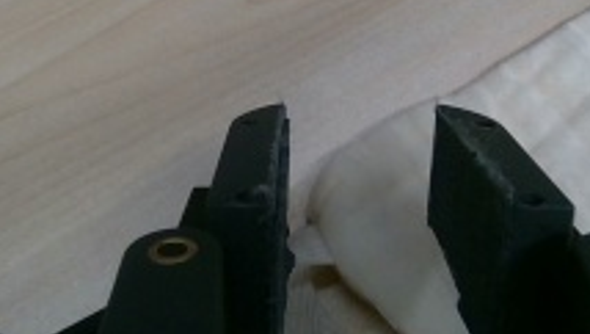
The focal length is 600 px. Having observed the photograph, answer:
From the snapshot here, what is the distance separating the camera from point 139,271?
0.07 meters

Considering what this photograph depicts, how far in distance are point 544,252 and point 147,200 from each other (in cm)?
7.8

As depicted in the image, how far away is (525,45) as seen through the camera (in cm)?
13.2

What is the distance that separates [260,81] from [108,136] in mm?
34

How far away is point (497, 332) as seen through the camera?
0.258 feet

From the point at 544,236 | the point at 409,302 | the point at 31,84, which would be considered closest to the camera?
the point at 544,236

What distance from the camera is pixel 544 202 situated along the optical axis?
73mm

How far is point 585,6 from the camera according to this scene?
0.14 metres

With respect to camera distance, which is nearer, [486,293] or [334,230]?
[486,293]

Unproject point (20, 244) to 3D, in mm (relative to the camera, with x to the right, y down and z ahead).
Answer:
(-54, 15, 121)

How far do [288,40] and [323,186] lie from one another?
3.6 cm

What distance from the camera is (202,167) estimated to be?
125 millimetres

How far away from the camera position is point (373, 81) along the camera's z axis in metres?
0.13

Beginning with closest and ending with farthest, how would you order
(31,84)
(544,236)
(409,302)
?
(544,236) → (409,302) → (31,84)

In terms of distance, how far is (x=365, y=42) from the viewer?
0.440ft

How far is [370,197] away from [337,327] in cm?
2.6

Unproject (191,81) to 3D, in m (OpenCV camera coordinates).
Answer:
(-0.023, -0.019, 0.132)

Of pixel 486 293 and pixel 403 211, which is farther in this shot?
pixel 403 211

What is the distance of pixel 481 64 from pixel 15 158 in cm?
10.3

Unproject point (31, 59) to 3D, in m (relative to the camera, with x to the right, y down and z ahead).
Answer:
(-0.060, -0.025, 0.136)

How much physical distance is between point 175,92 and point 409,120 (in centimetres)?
5.1

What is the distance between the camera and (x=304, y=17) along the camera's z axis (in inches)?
5.40

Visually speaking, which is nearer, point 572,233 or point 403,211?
point 572,233
